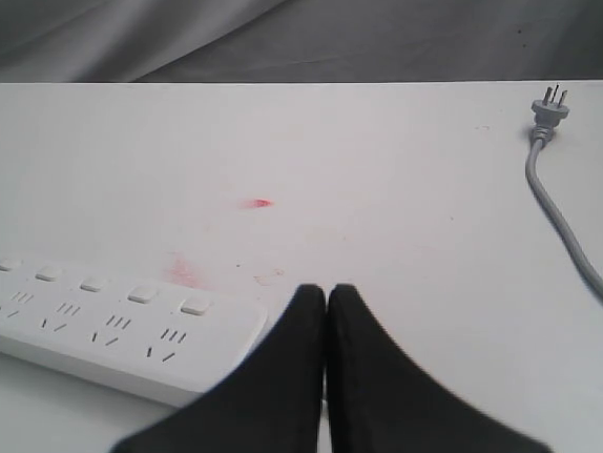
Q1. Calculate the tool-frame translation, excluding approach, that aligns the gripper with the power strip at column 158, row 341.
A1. It's 9.7 cm left and 11.3 cm down.

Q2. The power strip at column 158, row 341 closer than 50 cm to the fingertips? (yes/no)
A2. yes

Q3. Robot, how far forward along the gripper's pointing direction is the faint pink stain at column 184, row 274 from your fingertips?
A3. Still 26.1 cm.

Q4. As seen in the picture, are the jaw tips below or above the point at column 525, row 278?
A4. The jaw tips appear below the point at column 525, row 278 in the picture.

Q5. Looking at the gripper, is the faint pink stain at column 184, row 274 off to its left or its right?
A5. Left!

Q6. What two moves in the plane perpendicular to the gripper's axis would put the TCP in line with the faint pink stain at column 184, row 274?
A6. Move 10.4 cm left and 12.0 cm down.

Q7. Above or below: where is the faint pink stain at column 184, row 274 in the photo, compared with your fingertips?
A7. In the photo, the faint pink stain at column 184, row 274 is above the fingertips.

